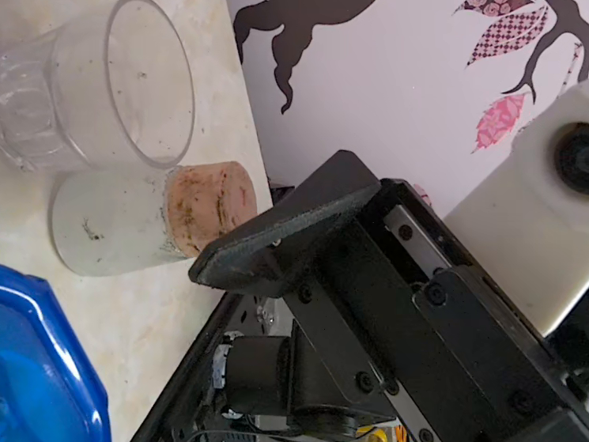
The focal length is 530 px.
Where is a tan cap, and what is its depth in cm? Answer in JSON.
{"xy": [211, 194], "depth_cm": 28.3}
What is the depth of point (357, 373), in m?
0.210
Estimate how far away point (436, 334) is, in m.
0.196
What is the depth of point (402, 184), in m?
0.218
